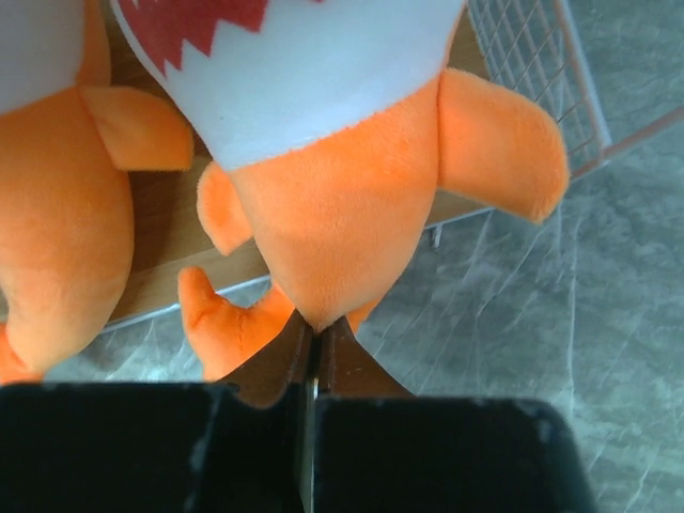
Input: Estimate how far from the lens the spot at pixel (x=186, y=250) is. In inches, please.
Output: about 8.3 inches
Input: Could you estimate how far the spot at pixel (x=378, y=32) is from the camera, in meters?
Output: about 0.083 meters
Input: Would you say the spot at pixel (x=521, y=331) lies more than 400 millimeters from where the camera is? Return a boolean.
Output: false
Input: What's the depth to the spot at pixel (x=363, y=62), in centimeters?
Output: about 8.6 centimeters
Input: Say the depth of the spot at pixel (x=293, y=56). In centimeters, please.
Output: about 8.3 centimeters
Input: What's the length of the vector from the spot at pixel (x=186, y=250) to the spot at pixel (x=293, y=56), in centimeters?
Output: about 14.8 centimeters
